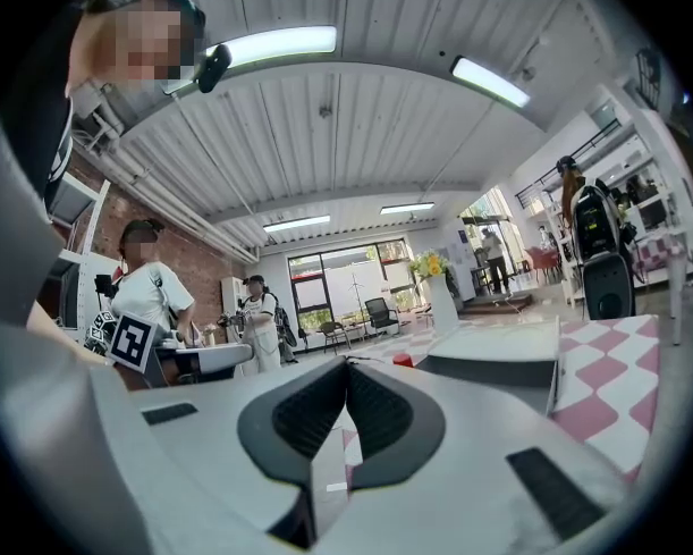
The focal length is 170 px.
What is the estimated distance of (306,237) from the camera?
439.9 centimetres

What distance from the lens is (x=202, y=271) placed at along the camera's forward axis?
246.2 centimetres

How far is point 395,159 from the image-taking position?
2262mm

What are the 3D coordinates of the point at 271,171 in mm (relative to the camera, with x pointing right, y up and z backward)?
(-1045, 1464, -2020)

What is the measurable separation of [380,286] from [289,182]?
3238 mm

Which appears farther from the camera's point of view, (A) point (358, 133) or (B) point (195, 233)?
(B) point (195, 233)

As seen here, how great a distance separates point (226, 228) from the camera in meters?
3.002

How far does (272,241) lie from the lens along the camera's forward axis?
13.480ft

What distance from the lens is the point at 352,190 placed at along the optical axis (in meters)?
2.764

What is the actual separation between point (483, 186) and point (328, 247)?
411.7 centimetres

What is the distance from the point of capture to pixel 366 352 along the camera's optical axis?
670 millimetres

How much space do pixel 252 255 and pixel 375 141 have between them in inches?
137.10

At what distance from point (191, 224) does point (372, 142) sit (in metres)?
2.864

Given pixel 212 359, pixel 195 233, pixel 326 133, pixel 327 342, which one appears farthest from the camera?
pixel 327 342

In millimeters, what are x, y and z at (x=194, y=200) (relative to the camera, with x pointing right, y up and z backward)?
(-2395, 1190, -1993)

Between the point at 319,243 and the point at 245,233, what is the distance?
72.02 inches

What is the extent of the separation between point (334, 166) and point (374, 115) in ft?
2.995

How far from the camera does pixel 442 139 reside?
1877 mm

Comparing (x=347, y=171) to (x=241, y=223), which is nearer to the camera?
(x=347, y=171)

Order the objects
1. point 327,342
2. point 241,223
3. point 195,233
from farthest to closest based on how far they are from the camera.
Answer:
point 327,342 > point 241,223 > point 195,233

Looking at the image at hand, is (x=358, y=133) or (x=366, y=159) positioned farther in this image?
(x=366, y=159)

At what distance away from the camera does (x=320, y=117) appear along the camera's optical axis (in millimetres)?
1410

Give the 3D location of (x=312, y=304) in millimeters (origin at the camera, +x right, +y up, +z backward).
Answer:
(-861, -693, -4255)
